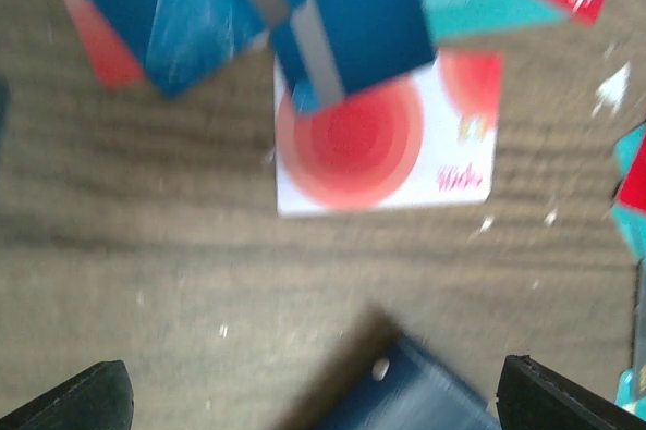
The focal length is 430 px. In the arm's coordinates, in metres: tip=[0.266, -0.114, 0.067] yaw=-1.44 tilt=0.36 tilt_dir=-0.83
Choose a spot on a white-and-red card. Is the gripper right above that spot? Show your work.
White-and-red card: pixel (409, 143)
Going straight down, the gripper lands at: (264, 289)
Offset right in the picture ≈ 0.055 m
Offset up in the picture ≈ 0.049 m
Picture right, in the arm's axes = (cos(yaw), sin(yaw)) = (cos(-1.44), sin(-1.44)) = (0.130, -0.991)
Picture up, in the arm's axes = (-sin(yaw), cos(yaw)) = (0.991, 0.130)
Move = offset right * picture right + offset up * picture up = 0.055 * (0.130, -0.991) + 0.049 * (0.991, 0.130) = (0.056, -0.048) m
Goal = tip + move = (0.266, -0.114) + (0.056, -0.048) = (0.322, -0.162) m
Distance to move = sqrt(0.056^2 + (-0.048)^2) = 0.074 m
Lined up (within 0.02 m)? 0.074 >= 0.02, so no
